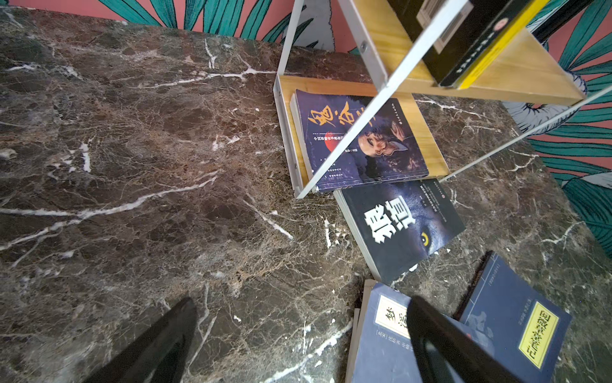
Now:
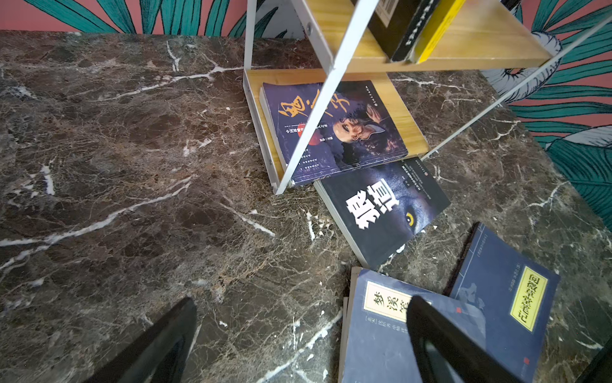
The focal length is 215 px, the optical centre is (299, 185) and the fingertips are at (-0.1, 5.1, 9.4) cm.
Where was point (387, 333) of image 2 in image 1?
[396, 350]
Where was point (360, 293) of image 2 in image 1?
[373, 306]
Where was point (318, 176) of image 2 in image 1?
[341, 185]
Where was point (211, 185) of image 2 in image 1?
[236, 182]
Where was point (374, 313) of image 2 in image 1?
[385, 328]
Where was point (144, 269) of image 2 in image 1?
[167, 255]
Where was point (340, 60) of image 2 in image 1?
[394, 79]
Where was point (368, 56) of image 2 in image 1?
[418, 79]
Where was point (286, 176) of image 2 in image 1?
[311, 182]
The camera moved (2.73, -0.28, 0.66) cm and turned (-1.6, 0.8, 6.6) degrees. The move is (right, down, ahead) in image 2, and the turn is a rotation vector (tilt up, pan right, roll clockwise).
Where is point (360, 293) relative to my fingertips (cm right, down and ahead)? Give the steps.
Match in image 1: (373, 306)
Lens distortion: small
With the camera's turn undone = (373, 306) rotated by (1.6, -0.8, -6.6) degrees = (381, 289)
Shift in x = 381 − 360 = 21 px
Pixels from centre = 381 − 299 = 82 px
Depth = (focal length × move right − pixels from centre × move ahead) / shift = (215 × 2.73 − 82 × 0.66) / 21 = (586.95 − 54.12) / 21 = 532.83 / 21 = 25.4 cm
Right of the camera ≈ 7.2 cm
Down from the camera ≈ 12.0 cm
Offset = (right, down, depth) − fingertips = (7.2, 12.0, 25.4) − (-0.1, 5.1, 9.4) = (7.3, 6.9, 16.0) cm
Between the fingers? no
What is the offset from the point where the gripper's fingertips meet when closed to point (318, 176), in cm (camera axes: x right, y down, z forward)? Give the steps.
Match in image 1: (341, 185)
Lens distortion: small
With the camera's turn undone = (341, 185) rotated by (1.6, -0.8, -6.6) degrees = (337, 174)
Shift in x = 337 − 318 = 19 px
Pixels from centre = 337 − 299 = 38 px
Depth = (focal length × move right − pixels from centre × move ahead) / shift = (215 × 2.73 − 38 × 0.66) / 19 = (586.95 − 25.08) / 19 = 561.87 / 19 = 29.6 cm
Right of the camera = (x − centre x) × depth / focal length = (318 − 299) × 29.6 / 215 = 2.6 cm
Down from the camera = (y − centre y) × depth / focal length = (176 − 185) × 29.6 / 215 = -1.2 cm
Offset = (right, down, depth) − fingertips = (2.6, -1.2, 29.6) − (-0.1, 5.1, 9.4) = (2.7, -6.3, 20.2) cm
Between the fingers? no
